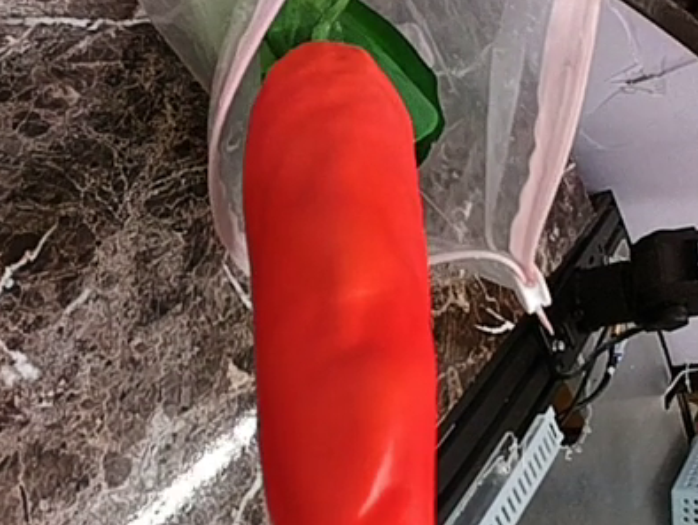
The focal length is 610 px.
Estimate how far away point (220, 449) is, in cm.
31.4
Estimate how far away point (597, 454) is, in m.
0.598
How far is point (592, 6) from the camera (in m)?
0.151
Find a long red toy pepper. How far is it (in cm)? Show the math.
Location: (333, 208)
Edge pixels: (259, 407), (434, 395)
Size in the image = √((434 − 259)² + (407 − 395)²) = 175 px
True size ≈ 3.0 cm
Depth = focal length × true size ÷ size in the image = 610 × 3.0 ÷ 175 = 10.5 cm
